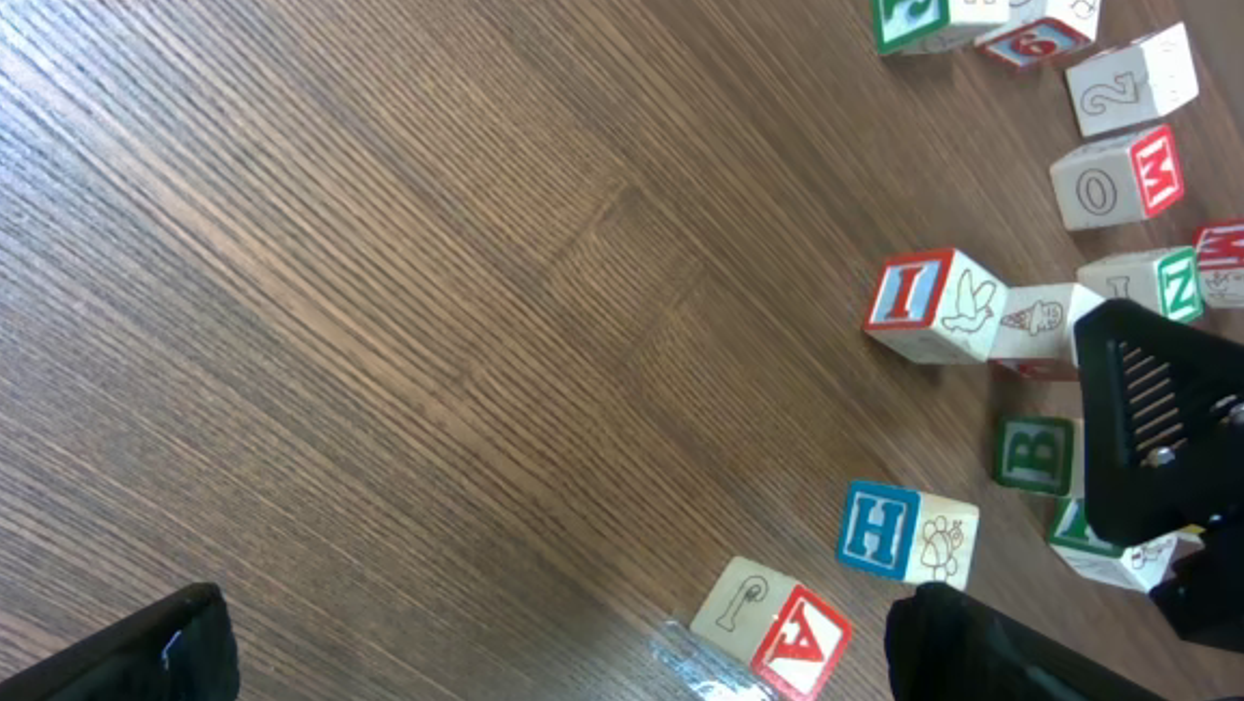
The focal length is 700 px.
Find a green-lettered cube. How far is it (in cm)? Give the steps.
Position in the image: (1038, 447)
Opposite edges: (1039, 417), (1039, 492)
Size in pixels = 492 - 417 = 75 px
Real size ≈ 2.9 cm
Distance from the camera = focal length × real size / size in pixels = 700 × 2.9 / 75 = 27.1 cm
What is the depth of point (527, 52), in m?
0.197
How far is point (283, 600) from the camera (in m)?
0.175
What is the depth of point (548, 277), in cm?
20.2
